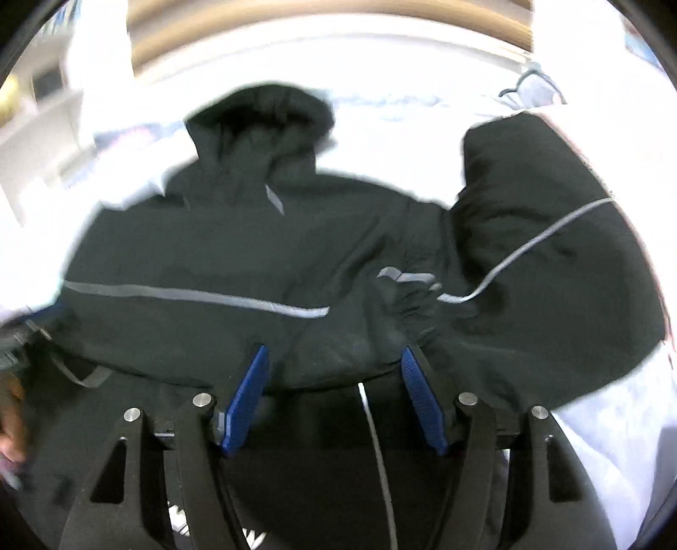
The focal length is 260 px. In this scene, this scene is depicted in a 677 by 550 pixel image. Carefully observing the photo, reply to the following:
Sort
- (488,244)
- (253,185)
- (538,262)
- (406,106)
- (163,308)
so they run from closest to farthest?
(538,262) < (488,244) < (163,308) < (253,185) < (406,106)

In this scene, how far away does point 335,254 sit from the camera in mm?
212

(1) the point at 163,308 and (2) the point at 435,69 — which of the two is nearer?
(1) the point at 163,308

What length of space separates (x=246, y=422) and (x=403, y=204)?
0.776ft

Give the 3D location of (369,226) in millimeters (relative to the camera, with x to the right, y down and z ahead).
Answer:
(29, -49, 231)

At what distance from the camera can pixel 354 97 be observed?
1.872ft

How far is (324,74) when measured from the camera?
616 mm

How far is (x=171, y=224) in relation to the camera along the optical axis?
26.1 cm

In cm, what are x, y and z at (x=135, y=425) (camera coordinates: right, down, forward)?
(-6.3, 4.5, 5.4)

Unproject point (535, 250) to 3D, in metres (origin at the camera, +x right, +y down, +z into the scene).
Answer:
(0.120, -0.019, 0.124)

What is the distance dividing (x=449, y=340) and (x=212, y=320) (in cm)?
16.5

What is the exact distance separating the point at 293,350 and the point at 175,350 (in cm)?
9.3

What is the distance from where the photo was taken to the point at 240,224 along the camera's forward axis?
0.249 m

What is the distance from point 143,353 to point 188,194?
21.9 centimetres

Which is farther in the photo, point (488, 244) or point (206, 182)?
point (206, 182)

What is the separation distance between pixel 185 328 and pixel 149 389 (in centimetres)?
5.7

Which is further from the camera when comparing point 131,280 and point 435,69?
point 435,69

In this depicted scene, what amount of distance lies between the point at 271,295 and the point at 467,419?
0.158m

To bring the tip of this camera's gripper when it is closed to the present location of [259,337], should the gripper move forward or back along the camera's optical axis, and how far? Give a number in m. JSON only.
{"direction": "forward", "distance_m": 0.041}

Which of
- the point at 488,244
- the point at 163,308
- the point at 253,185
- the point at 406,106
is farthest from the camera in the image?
the point at 406,106

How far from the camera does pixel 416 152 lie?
1.223 feet

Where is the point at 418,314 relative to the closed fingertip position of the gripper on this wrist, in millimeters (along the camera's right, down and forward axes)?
(51, -15, 32)

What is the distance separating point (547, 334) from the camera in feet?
0.353

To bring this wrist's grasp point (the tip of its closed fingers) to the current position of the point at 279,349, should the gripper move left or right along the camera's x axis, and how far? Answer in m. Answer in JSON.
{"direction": "left", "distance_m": 0.038}

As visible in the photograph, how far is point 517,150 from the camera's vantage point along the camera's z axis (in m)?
0.141

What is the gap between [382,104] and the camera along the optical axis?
54.0 centimetres

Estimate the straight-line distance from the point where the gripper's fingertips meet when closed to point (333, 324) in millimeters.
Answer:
40
